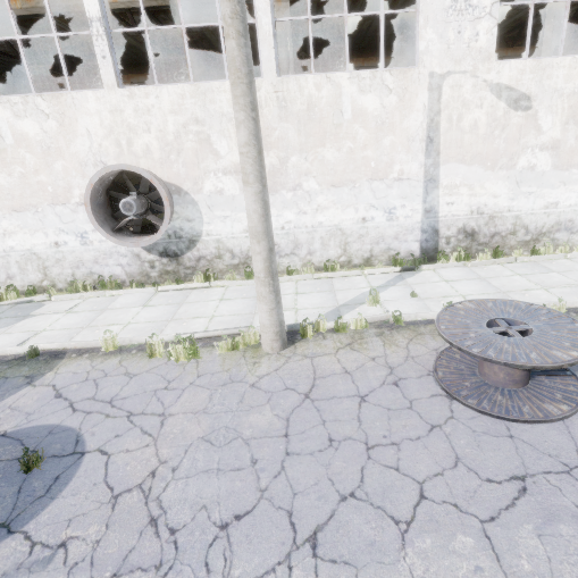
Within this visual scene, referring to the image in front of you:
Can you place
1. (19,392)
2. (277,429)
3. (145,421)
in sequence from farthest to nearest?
(19,392), (145,421), (277,429)

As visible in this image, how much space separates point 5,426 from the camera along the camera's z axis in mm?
5864

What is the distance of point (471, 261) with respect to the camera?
10238mm

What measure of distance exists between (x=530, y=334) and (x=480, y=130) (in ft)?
22.7

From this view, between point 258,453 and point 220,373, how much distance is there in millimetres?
2074

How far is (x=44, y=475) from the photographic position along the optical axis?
16.0 feet

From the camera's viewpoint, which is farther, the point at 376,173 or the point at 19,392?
the point at 376,173

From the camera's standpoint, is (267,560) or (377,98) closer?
(267,560)

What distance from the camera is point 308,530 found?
3730mm

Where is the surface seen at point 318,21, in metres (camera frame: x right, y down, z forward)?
(1.65, -14.60, 19.23)

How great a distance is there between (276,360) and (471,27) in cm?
954

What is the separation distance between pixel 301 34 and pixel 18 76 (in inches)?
835

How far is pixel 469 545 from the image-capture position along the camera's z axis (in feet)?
11.1

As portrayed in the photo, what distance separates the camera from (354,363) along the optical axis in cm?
634

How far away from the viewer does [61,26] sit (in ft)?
60.3

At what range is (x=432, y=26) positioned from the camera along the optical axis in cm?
875

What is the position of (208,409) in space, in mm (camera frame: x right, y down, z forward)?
(-1198, 1814, 5672)

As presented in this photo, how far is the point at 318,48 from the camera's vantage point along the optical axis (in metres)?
24.1

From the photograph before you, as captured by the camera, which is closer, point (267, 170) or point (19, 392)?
point (19, 392)

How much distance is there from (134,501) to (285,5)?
43.4ft

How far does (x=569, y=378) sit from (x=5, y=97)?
13810 millimetres

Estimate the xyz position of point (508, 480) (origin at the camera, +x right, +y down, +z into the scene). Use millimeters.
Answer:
(2431, 2118, 3922)

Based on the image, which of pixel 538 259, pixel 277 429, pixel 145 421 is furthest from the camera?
pixel 538 259
